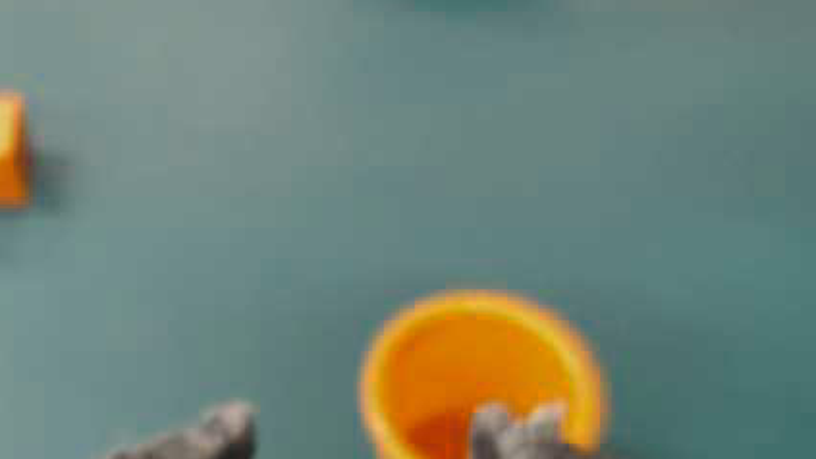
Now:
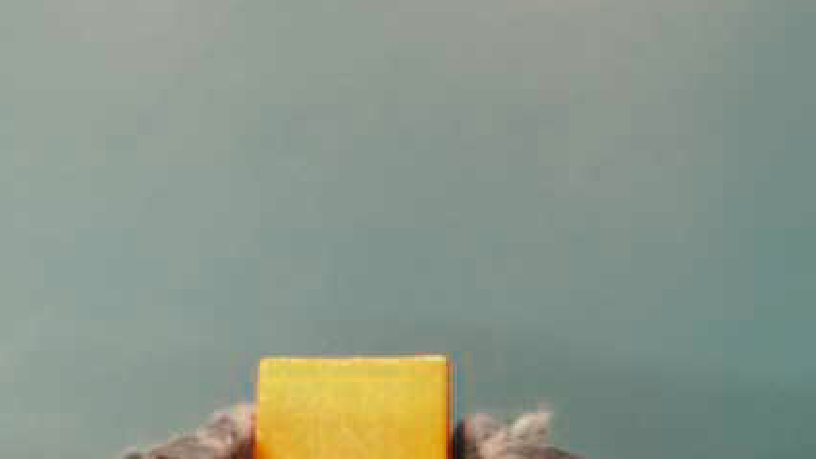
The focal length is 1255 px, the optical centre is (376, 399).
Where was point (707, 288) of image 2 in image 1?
[152, 96]
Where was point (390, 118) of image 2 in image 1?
[23, 28]
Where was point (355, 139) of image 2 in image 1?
[6, 37]
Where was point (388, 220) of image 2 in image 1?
[19, 69]
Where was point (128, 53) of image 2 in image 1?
out of view
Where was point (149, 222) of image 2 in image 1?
out of view
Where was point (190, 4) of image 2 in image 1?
out of view
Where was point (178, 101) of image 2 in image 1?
out of view
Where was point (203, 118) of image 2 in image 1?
out of view
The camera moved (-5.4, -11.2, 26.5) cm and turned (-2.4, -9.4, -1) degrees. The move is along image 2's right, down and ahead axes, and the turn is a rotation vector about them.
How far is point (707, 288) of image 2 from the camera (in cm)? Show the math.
Same point in image 1: (152, 96)
Lens distortion: small
Corrected for the turn = (152, 96) rotated by (2.4, 9.4, 1) degrees = (365, 43)
Parallax in x = 365 − 707 = -342 px
Pixels from centre = 365 − 376 = -11 px
Depth = (focal length × move right − pixels from centre × move ahead) ÷ parallax = (1255 × (-5.4) − (-11) × 26.5) ÷ (-342) = (-6777 − (-291.5)) ÷ (-342) = -6485.5 ÷ (-342) = 19.0 cm
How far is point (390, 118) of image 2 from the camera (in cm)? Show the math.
Same point in image 1: (23, 28)
Lens distortion: small
Corrected for the turn = (23, 28) rotated by (2.4, 9.4, 1) degrees = (241, -22)
Parallax in x = 241 − 390 = -149 px
Pixels from centre = 241 − 376 = -135 px
Depth = (focal length × move right − pixels from centre × move ahead) ÷ parallax = (1255 × (-5.4) − (-135) × 26.5) ÷ (-149) = (-6777 − (-3577.5)) ÷ (-149) = -3199.5 ÷ (-149) = 21.5 cm
